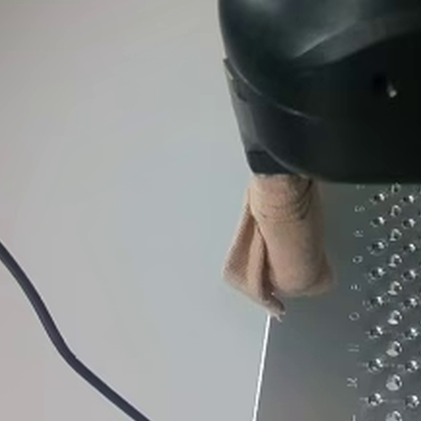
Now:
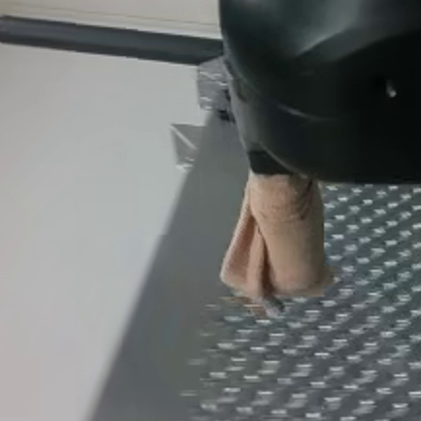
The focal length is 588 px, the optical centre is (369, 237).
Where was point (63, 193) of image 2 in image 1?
[196, 73]
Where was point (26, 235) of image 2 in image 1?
[173, 111]
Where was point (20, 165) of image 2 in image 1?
[150, 50]
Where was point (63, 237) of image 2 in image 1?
[207, 111]
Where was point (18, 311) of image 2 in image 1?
[185, 174]
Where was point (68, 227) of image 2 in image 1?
[210, 103]
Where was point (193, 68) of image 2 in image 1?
out of view
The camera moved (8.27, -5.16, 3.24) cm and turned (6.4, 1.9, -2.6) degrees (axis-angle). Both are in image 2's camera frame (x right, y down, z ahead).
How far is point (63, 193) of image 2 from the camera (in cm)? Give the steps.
In image 1: (196, 73)
Lens distortion: small
Without the rotation = (196, 73) rotated by (-6.4, -1.9, 2.6) degrees = (185, 133)
Parallax in x = 185 − 63 = 122 px
Pixels from centre = 185 − 369 = -184 px
Depth = (focal length × move right − pixels from centre × move ahead) ÷ parallax = (588 × 8.27 − (-184) × 3.24) ÷ 122 = (4862.76 − (-596.16)) ÷ 122 = 5458.92 ÷ 122 = 44.7 cm
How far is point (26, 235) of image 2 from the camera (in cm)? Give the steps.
In image 1: (173, 111)
Lens distortion: small
Without the rotation = (173, 111) rotated by (-6.4, -1.9, 2.6) degrees = (159, 168)
Parallax in x = 159 − 26 = 133 px
Pixels from centre = 159 − 369 = -210 px
Depth = (focal length × move right − pixels from centre × move ahead) ÷ parallax = (588 × 8.27 − (-210) × 3.24) ÷ 133 = (4862.76 − (-680.4)) ÷ 133 = 5543.16 ÷ 133 = 41.7 cm
